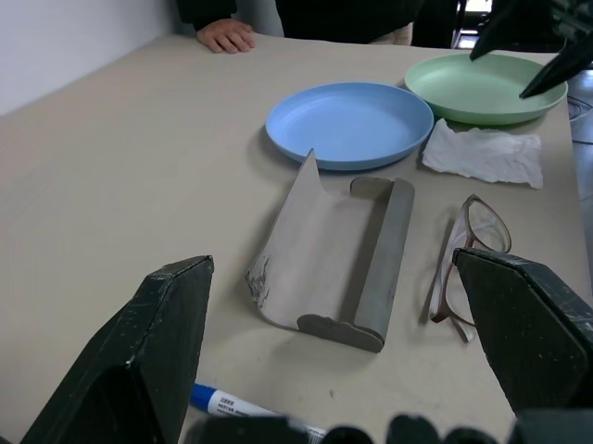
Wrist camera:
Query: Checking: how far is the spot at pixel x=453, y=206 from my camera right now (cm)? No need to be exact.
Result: 32 cm
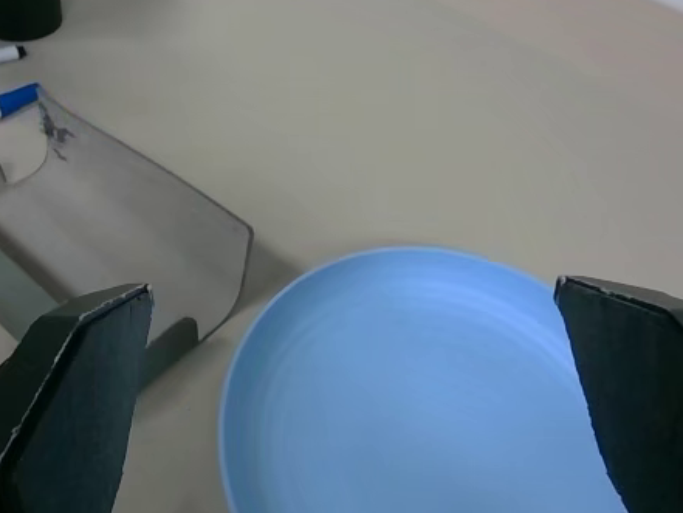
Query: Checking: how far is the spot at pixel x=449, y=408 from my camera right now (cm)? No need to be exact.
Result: 28 cm
